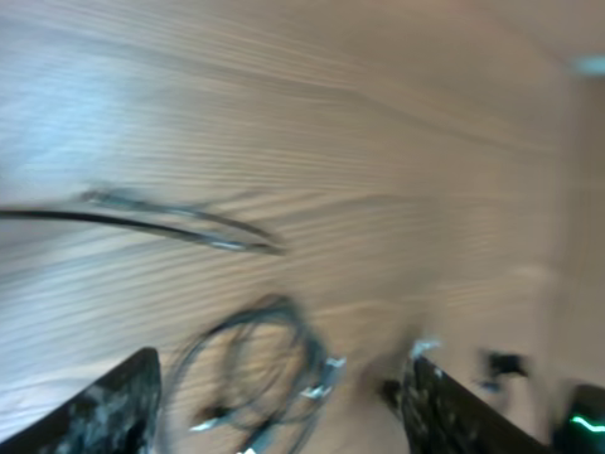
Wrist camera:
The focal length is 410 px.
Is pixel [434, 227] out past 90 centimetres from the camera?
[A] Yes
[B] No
[B] No
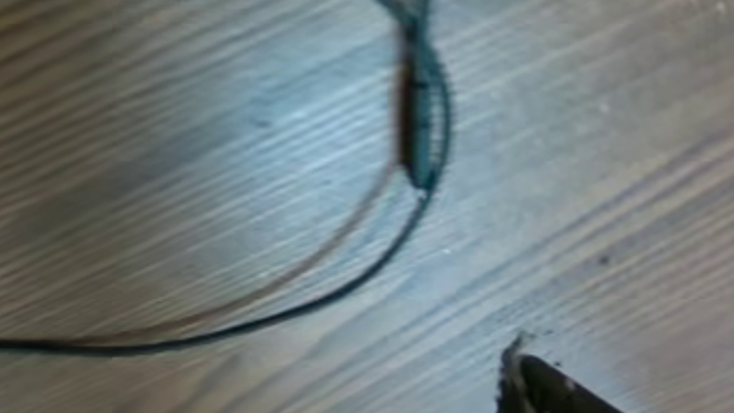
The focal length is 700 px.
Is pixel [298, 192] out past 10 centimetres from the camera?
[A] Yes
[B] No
[A] Yes
